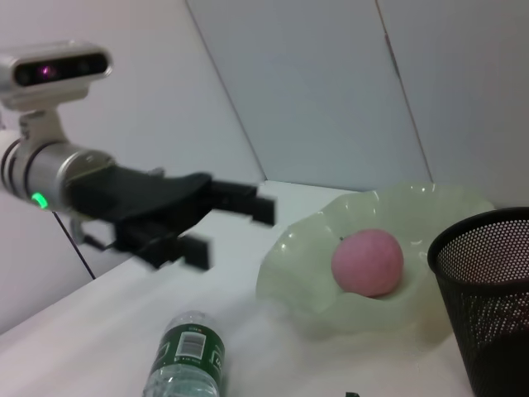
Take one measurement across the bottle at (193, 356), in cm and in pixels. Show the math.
Actual size ≈ 5.4 cm
Edge pixels: (158, 352), (222, 360)
Size in pixels = √((222 − 158)² + (360 − 352)²) = 64 px
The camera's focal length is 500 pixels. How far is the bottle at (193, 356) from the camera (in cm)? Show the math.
Depth = focal length × actual size ÷ size in pixels = 500 × 5.4 ÷ 64 = 42.2 cm
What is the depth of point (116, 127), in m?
0.840
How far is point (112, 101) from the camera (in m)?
0.830
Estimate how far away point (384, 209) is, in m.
0.541
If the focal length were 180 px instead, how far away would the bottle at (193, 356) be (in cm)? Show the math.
Depth = focal length × actual size ÷ size in pixels = 180 × 5.4 ÷ 64 = 15.2 cm
